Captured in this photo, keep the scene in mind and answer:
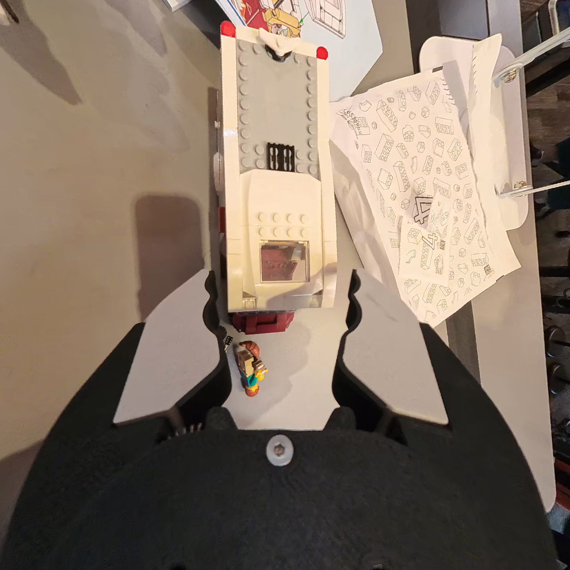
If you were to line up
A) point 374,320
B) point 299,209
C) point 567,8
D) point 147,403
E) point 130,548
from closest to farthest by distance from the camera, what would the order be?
point 130,548 → point 147,403 → point 374,320 → point 299,209 → point 567,8

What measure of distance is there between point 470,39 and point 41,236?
487mm

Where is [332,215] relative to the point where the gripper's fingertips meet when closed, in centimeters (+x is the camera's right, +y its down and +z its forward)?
(3.0, -3.3, 0.0)

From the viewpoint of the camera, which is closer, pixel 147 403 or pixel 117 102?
pixel 147 403

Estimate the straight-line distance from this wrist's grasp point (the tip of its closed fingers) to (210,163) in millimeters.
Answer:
127

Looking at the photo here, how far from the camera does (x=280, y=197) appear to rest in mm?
137

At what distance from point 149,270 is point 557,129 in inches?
110.89

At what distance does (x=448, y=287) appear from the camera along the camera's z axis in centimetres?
28.4

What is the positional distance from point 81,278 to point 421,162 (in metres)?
0.333

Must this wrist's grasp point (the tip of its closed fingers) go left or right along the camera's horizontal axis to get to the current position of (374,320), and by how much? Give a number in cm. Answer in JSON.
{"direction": "right", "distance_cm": 3.4}

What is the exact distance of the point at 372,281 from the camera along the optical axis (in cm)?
11.3

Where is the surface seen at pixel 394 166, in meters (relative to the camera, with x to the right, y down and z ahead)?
(0.111, -0.120, 0.243)

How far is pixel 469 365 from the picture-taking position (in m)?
0.312

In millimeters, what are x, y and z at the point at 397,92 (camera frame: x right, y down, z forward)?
(115, -197, 245)

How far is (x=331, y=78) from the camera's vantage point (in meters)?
0.217

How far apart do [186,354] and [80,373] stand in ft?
0.542

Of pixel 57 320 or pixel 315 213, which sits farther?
pixel 57 320

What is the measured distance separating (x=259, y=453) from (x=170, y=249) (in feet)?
0.595

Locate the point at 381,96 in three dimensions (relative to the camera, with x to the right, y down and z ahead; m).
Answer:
(0.096, -0.188, 0.238)

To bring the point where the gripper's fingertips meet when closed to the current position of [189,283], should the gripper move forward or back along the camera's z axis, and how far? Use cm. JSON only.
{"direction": "back", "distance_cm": 3.3}

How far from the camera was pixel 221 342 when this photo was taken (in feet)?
0.263

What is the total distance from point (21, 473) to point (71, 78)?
283 mm

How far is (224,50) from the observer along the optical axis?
132 mm

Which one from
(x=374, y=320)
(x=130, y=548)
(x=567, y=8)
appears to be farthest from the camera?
(x=567, y=8)

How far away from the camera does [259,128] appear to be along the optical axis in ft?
0.449

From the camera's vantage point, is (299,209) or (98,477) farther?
(299,209)

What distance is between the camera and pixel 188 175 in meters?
0.197
